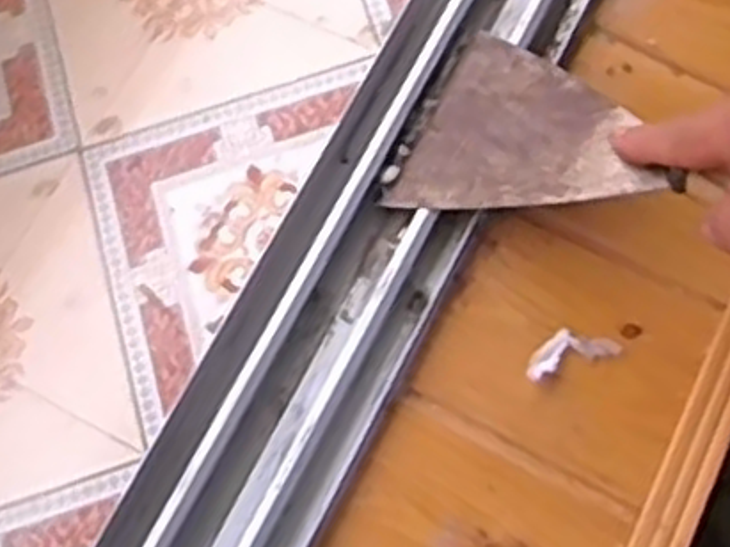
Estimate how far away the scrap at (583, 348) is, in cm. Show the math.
Endpoints: (526, 376), (620, 342)
True size ≈ 4.1 cm
Size in the image = sqrt((620 - 526)^2 + (376 - 342)^2) = 100 px
Focal length ≈ 1140 px
Distance from the camera = focal length * true size / size in the image = 1140 * 4.1 / 100 = 46.7 cm
